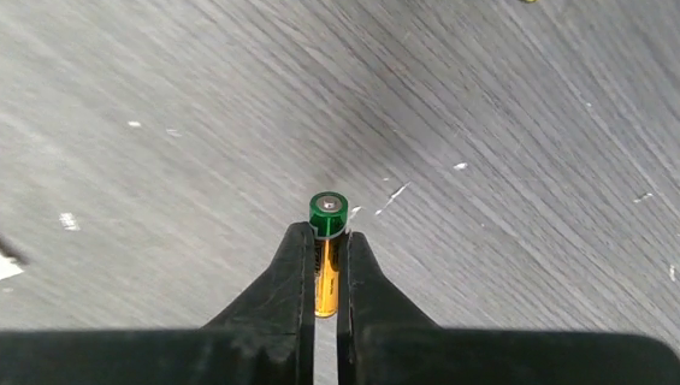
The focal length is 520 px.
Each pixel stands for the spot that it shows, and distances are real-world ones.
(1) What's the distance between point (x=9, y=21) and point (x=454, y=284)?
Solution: Roughly 16.9 centimetres.
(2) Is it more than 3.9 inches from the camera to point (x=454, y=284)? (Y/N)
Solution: Y
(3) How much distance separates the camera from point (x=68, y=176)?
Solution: 17.4 centimetres or so.
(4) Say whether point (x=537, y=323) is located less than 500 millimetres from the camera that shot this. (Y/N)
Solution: Y
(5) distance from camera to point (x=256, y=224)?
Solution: Depth: 18.4 centimetres.
